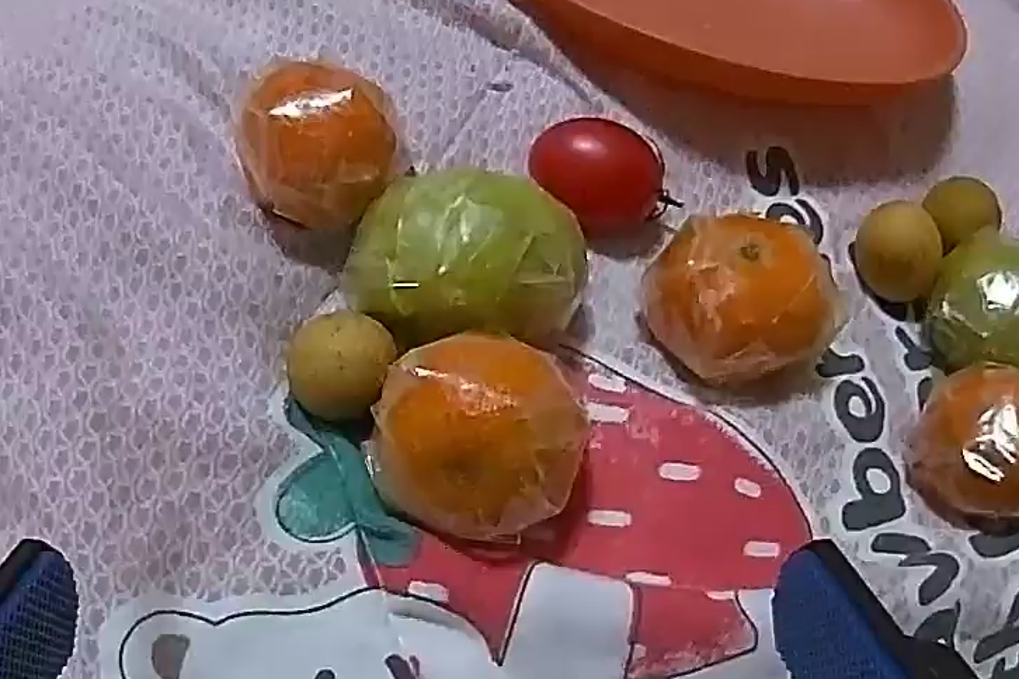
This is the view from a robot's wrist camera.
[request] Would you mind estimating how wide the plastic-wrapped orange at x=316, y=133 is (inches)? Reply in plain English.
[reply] Width-wise, the plastic-wrapped orange at x=316, y=133 comes in at 1.4 inches.
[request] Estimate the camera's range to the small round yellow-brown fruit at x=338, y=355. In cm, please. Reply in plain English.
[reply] Seen from the camera, the small round yellow-brown fruit at x=338, y=355 lies at a depth of 16.8 centimeters.
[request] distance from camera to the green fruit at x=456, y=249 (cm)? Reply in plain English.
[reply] The estimated depth of the green fruit at x=456, y=249 from the camera is 17.1 centimeters.
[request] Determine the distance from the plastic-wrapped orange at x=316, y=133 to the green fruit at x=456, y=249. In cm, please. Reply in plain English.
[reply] The 3D distance between the plastic-wrapped orange at x=316, y=133 and the green fruit at x=456, y=249 comes to 4.0 centimeters.
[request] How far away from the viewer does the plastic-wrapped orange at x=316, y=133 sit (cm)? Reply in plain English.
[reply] From where the picture was taken, the plastic-wrapped orange at x=316, y=133 is about 18.0 centimeters away.
